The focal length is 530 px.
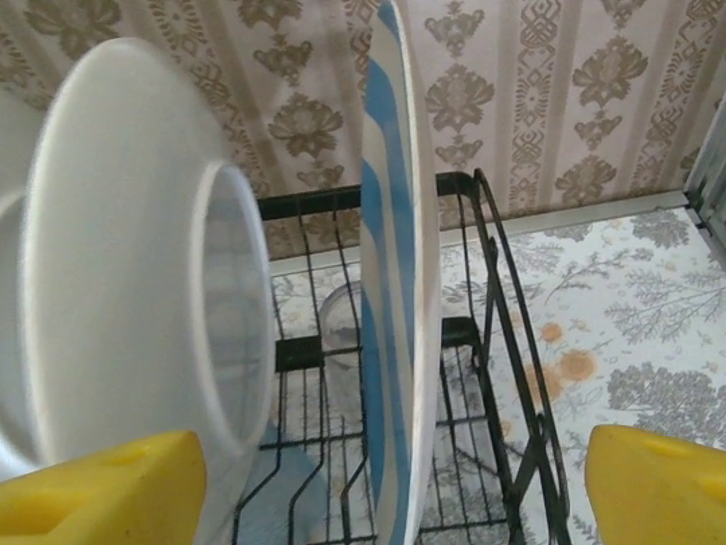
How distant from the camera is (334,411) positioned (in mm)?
487

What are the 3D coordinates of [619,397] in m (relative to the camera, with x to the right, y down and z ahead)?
(0.224, 0.109, 0.451)

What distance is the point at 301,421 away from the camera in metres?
0.487

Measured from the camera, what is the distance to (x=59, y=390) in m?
0.118

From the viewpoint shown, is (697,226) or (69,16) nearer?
(69,16)

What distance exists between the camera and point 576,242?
55.1cm

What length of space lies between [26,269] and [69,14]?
1.185 ft

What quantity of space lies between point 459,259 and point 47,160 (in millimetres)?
475

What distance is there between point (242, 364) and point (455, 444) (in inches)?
11.40

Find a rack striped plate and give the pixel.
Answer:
[398,322]

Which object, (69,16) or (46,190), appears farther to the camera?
(69,16)

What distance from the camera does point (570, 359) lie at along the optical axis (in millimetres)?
478

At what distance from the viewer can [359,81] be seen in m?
0.449

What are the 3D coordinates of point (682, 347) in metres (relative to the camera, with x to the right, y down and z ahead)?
(0.292, 0.069, 0.465)

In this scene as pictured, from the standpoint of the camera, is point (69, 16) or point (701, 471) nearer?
point (701, 471)

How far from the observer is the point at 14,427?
0.179 m

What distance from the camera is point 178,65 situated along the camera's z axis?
42.5 cm

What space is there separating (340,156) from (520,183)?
0.202 metres
